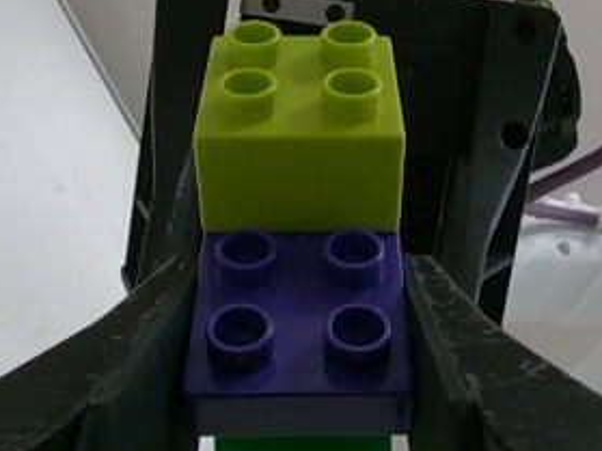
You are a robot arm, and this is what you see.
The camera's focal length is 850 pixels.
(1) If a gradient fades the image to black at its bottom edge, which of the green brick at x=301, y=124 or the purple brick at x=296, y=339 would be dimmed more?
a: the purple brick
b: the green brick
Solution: a
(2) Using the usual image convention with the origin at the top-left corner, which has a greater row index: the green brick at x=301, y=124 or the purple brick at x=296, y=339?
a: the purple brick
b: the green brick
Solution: a
